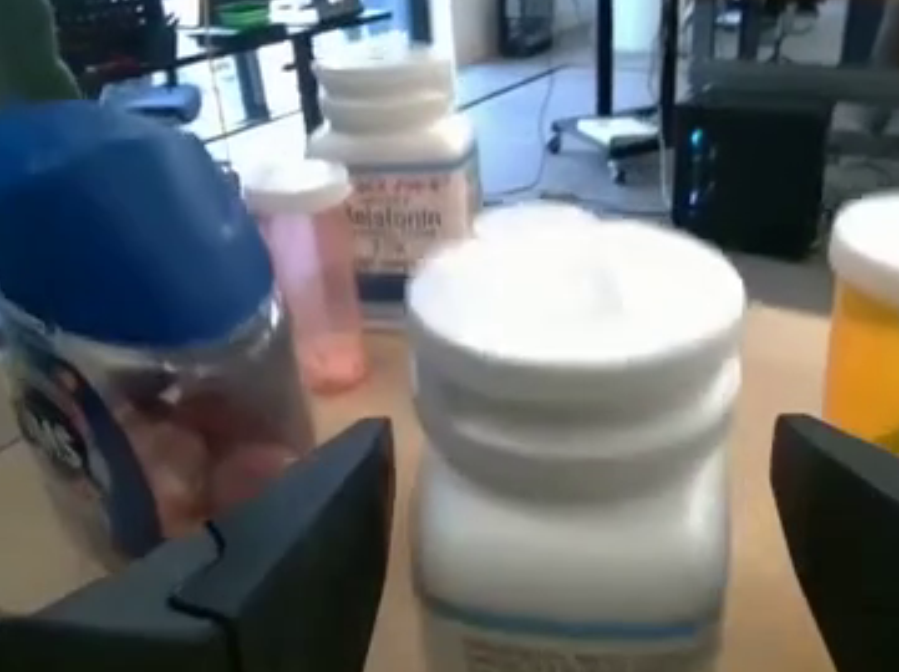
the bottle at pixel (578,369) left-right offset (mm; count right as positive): -5
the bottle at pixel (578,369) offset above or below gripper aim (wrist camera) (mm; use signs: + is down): -27
